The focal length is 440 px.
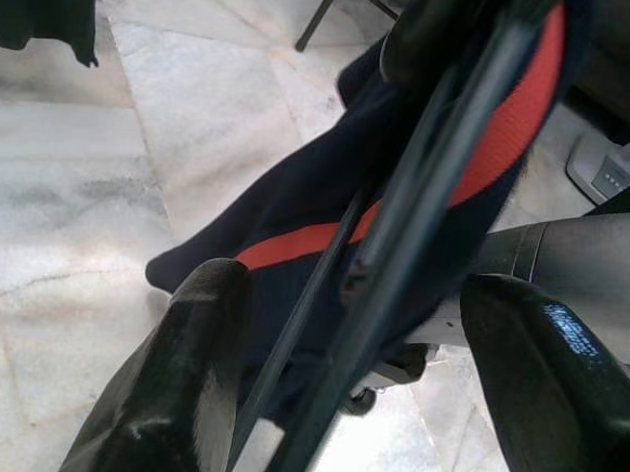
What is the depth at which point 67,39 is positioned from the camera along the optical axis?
0.725 meters

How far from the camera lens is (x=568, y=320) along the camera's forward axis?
0.237 feet

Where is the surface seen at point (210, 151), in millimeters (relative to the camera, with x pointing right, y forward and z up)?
(-207, 872, 168)

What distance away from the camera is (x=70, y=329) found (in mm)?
678

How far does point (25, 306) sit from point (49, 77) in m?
0.448

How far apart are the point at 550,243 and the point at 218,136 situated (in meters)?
0.720

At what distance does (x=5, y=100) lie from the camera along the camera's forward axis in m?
0.798

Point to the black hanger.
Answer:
(402, 240)

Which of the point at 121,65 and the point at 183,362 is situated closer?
the point at 183,362

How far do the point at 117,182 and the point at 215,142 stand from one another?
0.204 m

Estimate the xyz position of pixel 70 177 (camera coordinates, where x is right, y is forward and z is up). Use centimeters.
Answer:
(-42.8, 77.0, 10.3)

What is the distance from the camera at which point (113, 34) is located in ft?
3.002

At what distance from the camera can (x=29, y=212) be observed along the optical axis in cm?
72.6

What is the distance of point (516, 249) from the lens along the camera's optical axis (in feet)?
1.030

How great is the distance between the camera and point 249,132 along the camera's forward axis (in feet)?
3.013

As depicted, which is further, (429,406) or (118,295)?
(429,406)

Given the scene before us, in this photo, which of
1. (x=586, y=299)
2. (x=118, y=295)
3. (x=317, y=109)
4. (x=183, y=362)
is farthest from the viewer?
(x=317, y=109)

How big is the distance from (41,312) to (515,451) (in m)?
0.757
